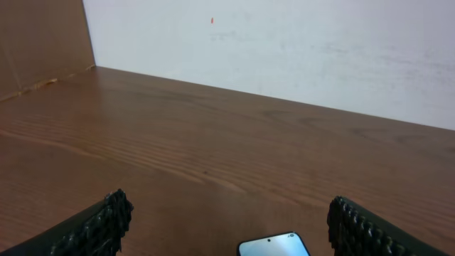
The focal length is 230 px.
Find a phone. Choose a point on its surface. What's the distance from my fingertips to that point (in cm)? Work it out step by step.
Where the fingertips would meet: pixel (227, 209), depth ≈ 9.5 cm
Phone: pixel (281, 244), depth ≈ 24.8 cm
Forward = object depth - fingertip depth = 24.8 - 9.5 = 15.3 cm
Right of the fingertips ≈ 5.8 cm
Down from the fingertips ≈ 9.2 cm
Total distance = sqrt(forward^2 + right^2 + down^2) = sqrt(15.3^2 + 5.8^2 + 9.2^2) = 18.8 cm
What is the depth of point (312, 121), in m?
0.521
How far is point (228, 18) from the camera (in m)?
0.540
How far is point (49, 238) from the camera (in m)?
0.062
